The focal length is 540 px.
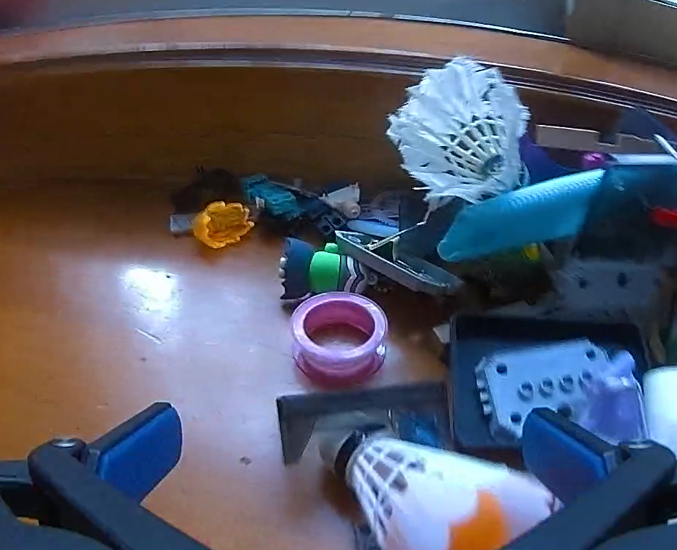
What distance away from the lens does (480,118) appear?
0.735 feet

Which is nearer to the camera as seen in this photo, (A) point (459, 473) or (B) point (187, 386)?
(A) point (459, 473)

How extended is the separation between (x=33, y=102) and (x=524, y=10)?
38.0cm

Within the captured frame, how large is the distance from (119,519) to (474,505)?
10.2 centimetres

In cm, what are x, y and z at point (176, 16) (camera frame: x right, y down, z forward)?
(-13.4, -21.1, 39.5)

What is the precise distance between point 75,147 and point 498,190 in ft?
0.990

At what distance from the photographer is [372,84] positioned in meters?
0.304

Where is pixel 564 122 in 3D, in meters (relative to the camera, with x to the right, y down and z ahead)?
(0.134, -0.091, 0.294)

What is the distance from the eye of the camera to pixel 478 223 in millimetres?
233

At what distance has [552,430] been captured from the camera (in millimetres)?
115

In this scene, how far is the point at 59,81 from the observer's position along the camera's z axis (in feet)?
1.093

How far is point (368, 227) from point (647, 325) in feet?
0.525

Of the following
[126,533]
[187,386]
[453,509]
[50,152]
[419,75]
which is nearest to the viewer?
[126,533]

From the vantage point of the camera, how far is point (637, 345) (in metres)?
0.230

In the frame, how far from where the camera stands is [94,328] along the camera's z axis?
0.858 feet

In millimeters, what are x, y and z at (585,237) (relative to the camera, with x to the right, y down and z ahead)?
(122, -19, 249)

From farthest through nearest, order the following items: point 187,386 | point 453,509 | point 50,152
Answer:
1. point 50,152
2. point 187,386
3. point 453,509

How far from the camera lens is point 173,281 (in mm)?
290

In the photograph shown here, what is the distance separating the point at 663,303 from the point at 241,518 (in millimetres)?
221

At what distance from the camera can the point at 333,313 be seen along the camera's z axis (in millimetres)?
260

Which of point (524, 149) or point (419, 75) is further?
point (419, 75)

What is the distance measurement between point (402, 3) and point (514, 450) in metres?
0.339
